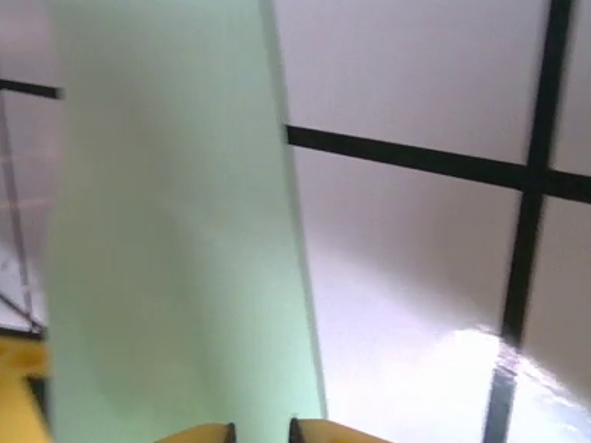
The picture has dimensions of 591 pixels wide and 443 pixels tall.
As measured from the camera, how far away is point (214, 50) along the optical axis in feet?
0.44

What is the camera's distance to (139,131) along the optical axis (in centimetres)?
16.2

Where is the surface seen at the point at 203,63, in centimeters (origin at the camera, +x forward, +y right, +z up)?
(13.8, -2.1, 3.6)

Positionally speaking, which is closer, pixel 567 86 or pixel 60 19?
pixel 567 86

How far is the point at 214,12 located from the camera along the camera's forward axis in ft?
0.43

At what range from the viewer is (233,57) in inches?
5.15

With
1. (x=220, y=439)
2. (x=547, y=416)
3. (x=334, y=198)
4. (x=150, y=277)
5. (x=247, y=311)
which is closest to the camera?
(x=220, y=439)

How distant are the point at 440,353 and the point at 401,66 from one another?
52mm

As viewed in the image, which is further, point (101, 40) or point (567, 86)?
point (101, 40)

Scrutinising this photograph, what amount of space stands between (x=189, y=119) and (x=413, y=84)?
0.06 meters

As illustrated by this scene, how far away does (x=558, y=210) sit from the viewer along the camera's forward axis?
0.09m

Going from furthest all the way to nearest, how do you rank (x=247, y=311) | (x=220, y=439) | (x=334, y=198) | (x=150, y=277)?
(x=150, y=277), (x=247, y=311), (x=334, y=198), (x=220, y=439)

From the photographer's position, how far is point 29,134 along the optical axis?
0.21 m

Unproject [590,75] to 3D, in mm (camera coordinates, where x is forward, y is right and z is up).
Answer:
(85, 40, 20)

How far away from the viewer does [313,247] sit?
128 mm

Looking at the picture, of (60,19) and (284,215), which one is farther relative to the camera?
(60,19)

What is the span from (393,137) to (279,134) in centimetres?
2.8

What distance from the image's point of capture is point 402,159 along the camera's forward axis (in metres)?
0.11

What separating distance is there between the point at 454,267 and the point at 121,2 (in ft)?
0.36

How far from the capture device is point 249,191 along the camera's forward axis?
0.453ft

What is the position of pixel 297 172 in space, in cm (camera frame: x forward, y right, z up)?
(12.6, 0.0, 1.0)

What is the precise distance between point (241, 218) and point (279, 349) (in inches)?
1.28
